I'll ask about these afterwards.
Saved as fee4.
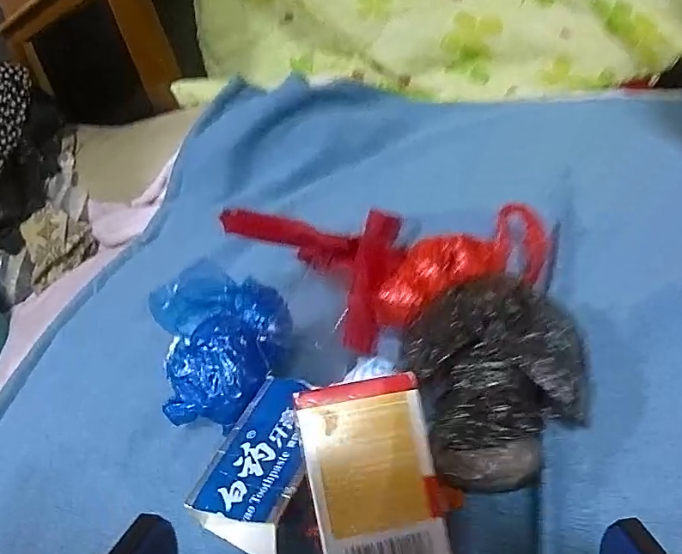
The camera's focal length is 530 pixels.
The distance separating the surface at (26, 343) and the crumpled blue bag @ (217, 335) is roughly 40.8 cm.
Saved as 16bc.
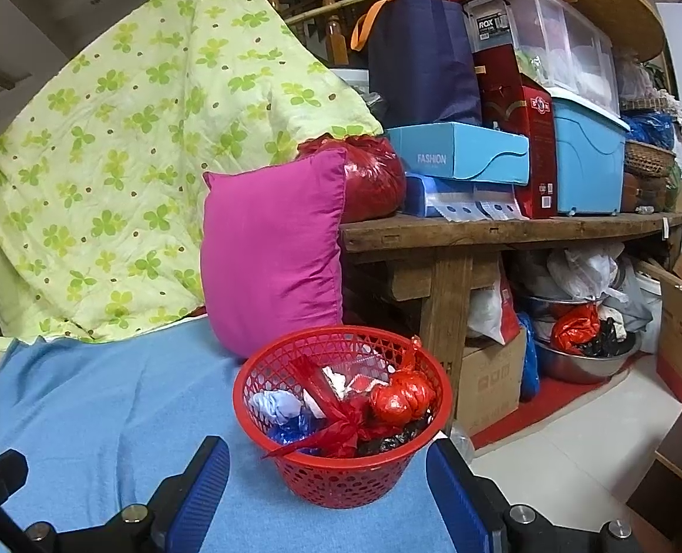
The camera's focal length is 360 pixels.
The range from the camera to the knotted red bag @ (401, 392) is 36.0 cm.
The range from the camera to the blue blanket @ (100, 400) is 58.6 cm.
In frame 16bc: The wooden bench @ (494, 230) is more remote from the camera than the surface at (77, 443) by 21.4 cm.
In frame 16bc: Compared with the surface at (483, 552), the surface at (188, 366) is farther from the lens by 61.4 cm.
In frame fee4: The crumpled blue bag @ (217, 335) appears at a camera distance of 31.1 cm.
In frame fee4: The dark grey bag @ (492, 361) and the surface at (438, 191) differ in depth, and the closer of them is the dark grey bag @ (492, 361).
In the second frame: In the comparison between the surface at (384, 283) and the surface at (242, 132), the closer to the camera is the surface at (384, 283).
